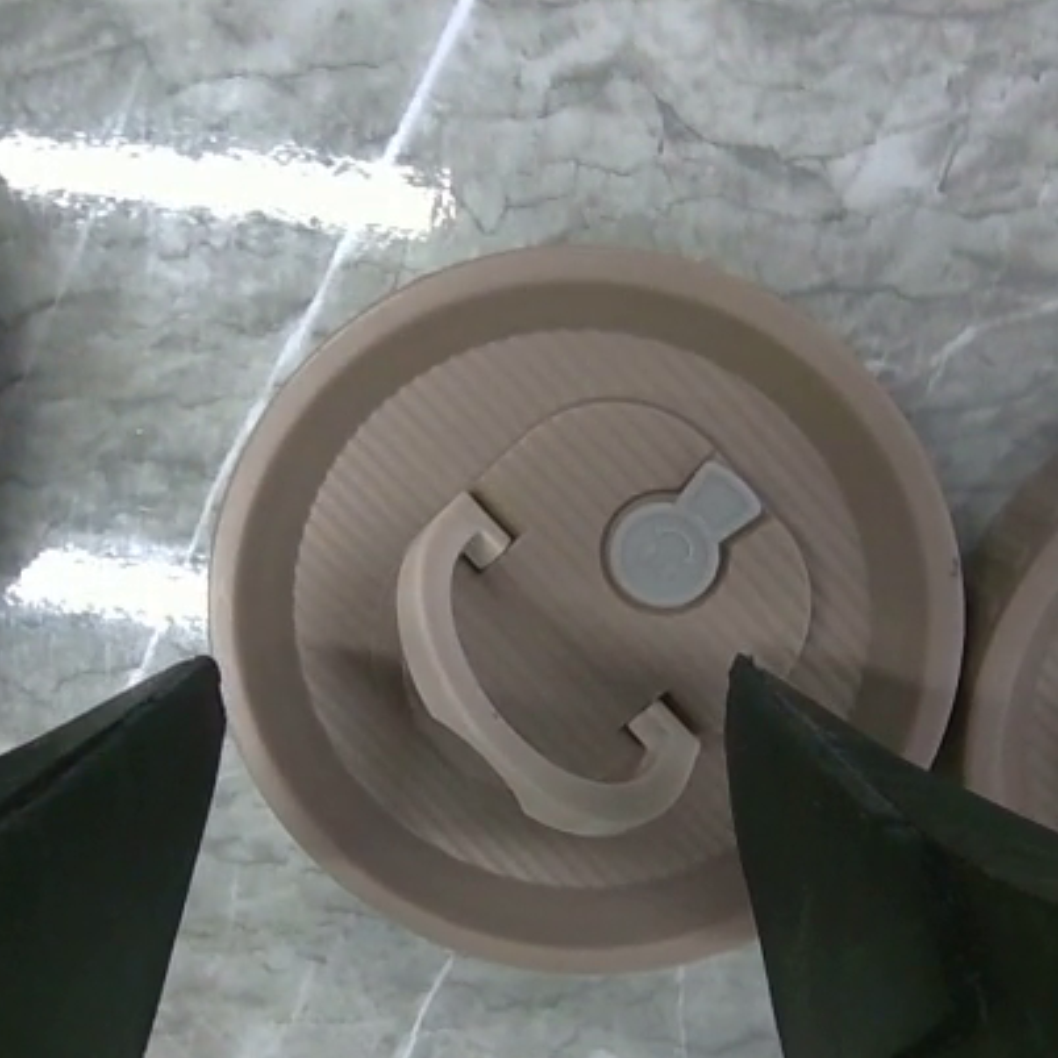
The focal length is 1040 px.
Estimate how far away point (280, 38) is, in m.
0.16
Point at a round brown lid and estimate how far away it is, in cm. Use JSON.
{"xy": [569, 480], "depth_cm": 15.5}
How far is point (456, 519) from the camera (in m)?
0.16
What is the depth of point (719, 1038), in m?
0.19
